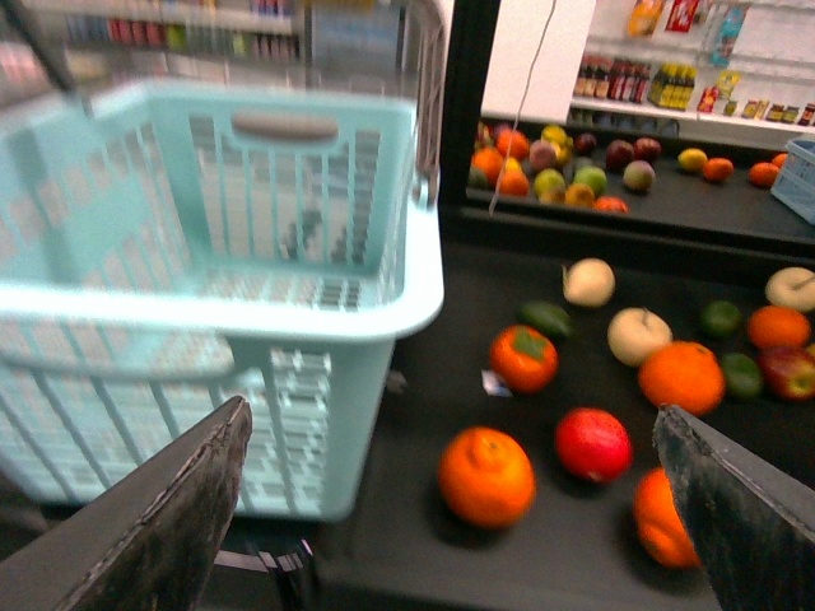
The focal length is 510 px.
Along the tool axis, the orange located at 488,486 sits beyond the tool tip by ten inches.
The lateral offset of the orange located at 488,486 from the gripper fingertips is three inches to the right.
